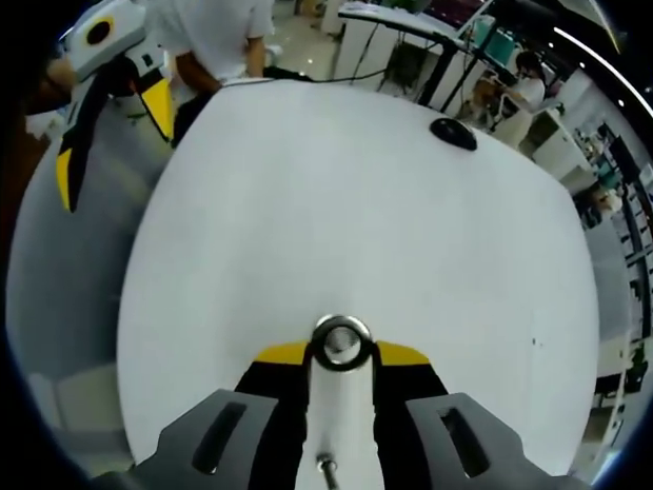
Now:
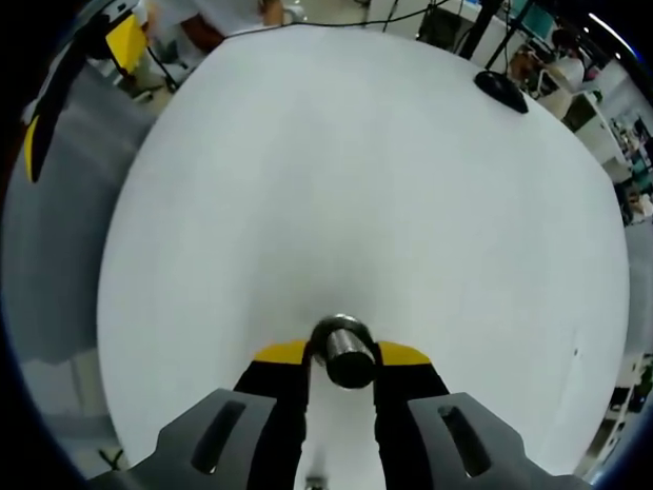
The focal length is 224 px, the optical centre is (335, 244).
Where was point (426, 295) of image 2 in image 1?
[387, 303]
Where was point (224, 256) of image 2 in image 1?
[240, 281]
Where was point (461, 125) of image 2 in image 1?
[414, 172]
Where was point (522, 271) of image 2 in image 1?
[467, 282]
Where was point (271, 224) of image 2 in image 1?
[274, 258]
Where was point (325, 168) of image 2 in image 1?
[311, 216]
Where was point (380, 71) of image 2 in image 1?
[351, 128]
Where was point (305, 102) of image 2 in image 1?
[293, 161]
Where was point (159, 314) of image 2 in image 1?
[184, 328]
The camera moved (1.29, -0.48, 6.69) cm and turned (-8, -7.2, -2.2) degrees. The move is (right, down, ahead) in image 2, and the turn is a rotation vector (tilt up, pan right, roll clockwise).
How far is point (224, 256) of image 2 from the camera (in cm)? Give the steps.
In image 1: (240, 281)
Lens distortion: too large to triangulate
Depth ≈ 14.5 cm
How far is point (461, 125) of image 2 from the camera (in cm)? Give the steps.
In image 1: (414, 172)
Lens distortion: too large to triangulate
Depth ≈ 19.3 cm
